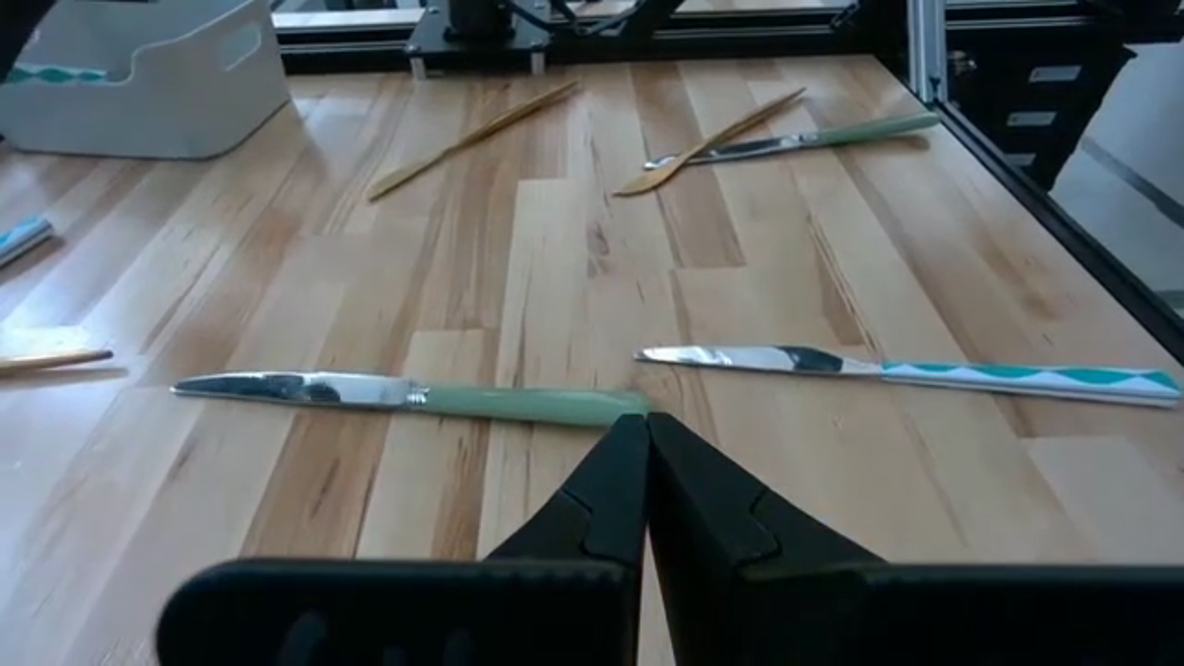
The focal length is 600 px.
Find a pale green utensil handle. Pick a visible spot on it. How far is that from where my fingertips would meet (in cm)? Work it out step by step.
Where the fingertips would meet: pixel (651, 443), depth: about 11.0 cm
Pale green utensil handle: pixel (541, 406), depth: about 25.3 cm
Forward = object depth - fingertip depth = 25.3 - 11.0 = 14.3 cm
Right of the fingertips: about -3.3 cm
Down from the fingertips: about 0.9 cm
Total distance = sqrt(forward^2 + right^2 + down^2) = sqrt(14.3^2 + (-3.3)^2 + 0.9^2) = 14.7 cm
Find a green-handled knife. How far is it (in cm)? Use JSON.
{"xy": [322, 389], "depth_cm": 27.0}
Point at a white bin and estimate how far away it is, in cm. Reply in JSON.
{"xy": [178, 56], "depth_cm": 37.9}
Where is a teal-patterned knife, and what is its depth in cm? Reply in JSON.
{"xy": [1107, 385], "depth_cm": 25.4}
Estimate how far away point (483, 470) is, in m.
0.241
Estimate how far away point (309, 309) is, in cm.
31.5
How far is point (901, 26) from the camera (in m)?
0.515
